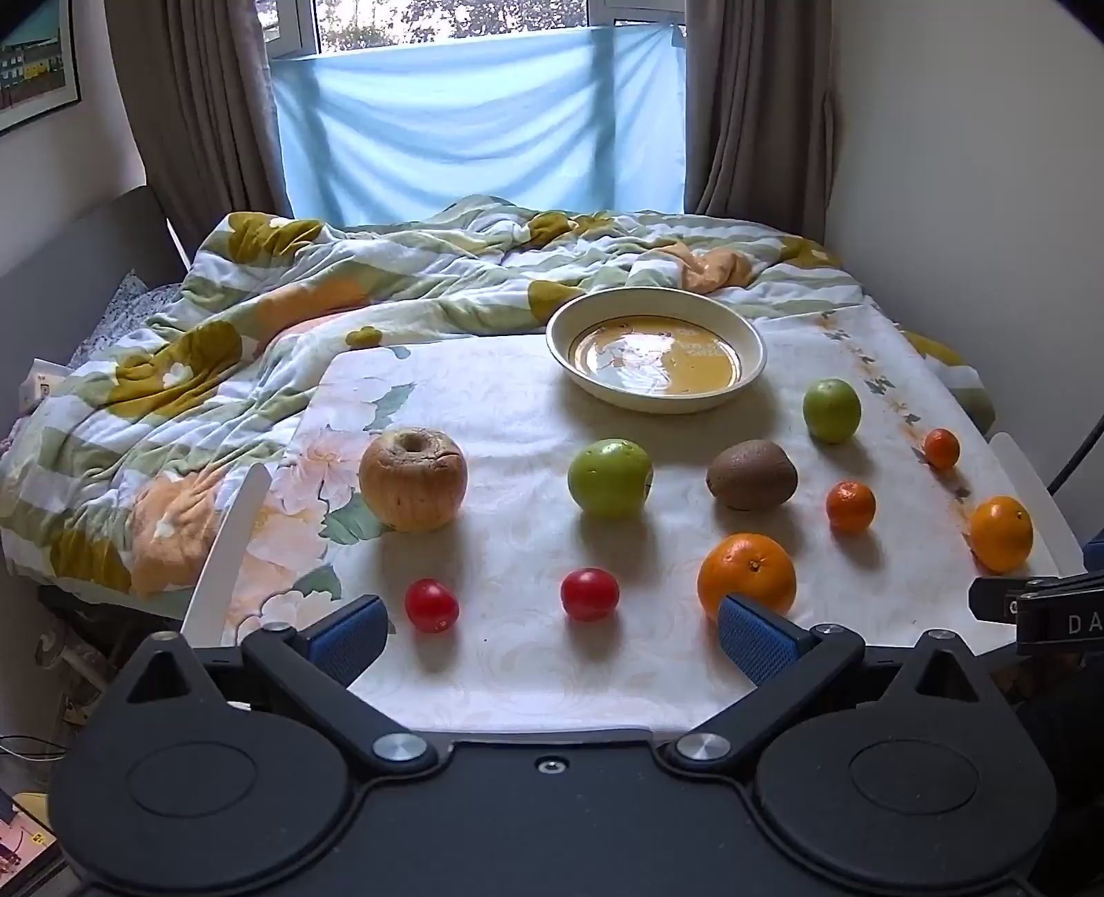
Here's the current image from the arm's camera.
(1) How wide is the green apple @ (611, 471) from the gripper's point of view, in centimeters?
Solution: 5.3 centimeters.
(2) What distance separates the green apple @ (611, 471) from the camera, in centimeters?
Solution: 31.2 centimeters.
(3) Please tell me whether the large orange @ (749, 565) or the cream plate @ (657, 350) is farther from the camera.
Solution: The cream plate.
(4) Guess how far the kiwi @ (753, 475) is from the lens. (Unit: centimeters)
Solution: 32.0 centimeters.
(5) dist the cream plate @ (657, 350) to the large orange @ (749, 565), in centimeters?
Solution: 27.2 centimeters.
